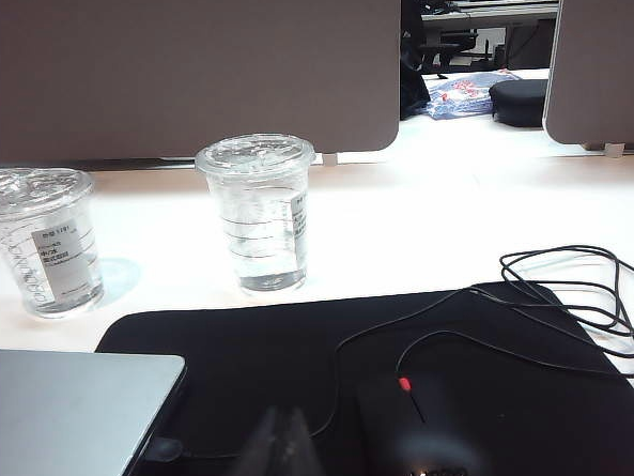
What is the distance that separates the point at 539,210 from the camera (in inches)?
21.73

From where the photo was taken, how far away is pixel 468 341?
0.350m

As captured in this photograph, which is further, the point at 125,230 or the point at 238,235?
the point at 125,230

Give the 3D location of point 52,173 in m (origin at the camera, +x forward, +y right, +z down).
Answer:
(0.413, -0.219, -0.053)

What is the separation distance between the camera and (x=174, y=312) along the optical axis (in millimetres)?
404

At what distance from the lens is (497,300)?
38.8cm

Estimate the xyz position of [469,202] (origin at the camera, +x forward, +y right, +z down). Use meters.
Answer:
(0.582, 0.184, -0.043)

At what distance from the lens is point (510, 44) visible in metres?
2.861

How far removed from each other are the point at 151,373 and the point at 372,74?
1.682 ft

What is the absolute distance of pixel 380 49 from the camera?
658mm

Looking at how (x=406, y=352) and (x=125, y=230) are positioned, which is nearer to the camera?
(x=406, y=352)

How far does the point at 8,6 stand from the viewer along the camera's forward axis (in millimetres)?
639

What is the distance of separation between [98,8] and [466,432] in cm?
66.2

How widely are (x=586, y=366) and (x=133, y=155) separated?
2.158 feet

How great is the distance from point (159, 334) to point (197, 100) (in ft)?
1.379

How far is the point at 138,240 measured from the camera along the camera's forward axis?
54.1 centimetres

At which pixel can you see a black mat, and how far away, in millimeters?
(519,415), 288 millimeters

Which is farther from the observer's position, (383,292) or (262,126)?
(262,126)

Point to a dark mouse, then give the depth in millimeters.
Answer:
[422, 441], 245 millimeters
